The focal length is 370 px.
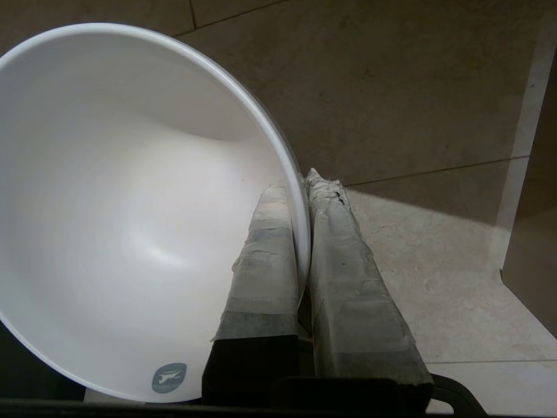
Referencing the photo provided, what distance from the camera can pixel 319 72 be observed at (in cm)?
65.2

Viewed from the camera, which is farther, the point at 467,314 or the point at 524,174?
the point at 467,314

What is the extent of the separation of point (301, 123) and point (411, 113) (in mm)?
184

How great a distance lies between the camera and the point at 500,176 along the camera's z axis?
60.2 cm

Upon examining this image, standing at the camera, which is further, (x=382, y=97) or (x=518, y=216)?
(x=382, y=97)

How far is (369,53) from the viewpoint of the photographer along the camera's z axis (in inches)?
24.74

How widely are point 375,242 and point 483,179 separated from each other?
0.658 ft

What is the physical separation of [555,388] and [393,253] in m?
0.337

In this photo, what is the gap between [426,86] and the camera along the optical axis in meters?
0.613

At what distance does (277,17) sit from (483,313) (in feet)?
2.043

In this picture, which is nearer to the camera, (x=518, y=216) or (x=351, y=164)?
(x=518, y=216)

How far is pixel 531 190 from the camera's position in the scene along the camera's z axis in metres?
0.522

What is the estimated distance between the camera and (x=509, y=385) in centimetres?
63.5

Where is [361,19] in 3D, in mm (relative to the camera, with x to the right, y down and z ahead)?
(137, -316, 625)

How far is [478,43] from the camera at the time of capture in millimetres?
587

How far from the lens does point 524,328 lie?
0.621 meters

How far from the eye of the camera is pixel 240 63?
68.5 cm

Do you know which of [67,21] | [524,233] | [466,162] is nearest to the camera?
[524,233]

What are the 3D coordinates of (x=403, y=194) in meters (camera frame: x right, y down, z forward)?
(0.212, -0.025, 0.642)

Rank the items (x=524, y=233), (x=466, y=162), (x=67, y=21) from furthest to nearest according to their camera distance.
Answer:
(x=67, y=21) > (x=466, y=162) > (x=524, y=233)

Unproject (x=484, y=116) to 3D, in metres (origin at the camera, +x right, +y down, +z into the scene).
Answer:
(0.327, -0.147, 0.597)

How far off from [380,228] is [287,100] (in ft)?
0.920

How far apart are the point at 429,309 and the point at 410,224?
153 millimetres
